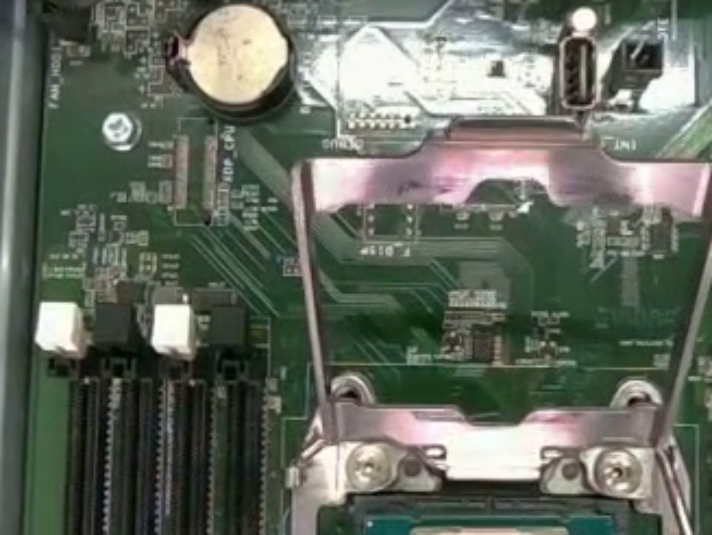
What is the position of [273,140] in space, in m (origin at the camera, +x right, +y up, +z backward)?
(-0.016, 0.025, -0.175)

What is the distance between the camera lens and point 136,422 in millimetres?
169

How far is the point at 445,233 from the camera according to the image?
169 mm

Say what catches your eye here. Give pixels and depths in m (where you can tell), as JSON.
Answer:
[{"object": "cpu cover", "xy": [510, 170]}, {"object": "green motherboard", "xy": [142, 220], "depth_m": 0.176}]

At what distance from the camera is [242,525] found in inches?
6.49

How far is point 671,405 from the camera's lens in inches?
6.15

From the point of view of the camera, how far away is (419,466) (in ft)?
0.521

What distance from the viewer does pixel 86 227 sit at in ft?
0.581

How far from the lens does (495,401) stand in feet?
0.539

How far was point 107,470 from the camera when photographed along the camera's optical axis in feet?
0.555

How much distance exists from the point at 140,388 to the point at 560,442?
8.0 centimetres

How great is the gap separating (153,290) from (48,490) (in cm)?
4.3

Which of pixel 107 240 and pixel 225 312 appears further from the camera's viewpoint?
pixel 107 240

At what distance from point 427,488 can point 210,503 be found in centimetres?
4.2

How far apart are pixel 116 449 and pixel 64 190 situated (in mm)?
52

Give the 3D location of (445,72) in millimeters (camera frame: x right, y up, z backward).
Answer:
(18, 39, -173)
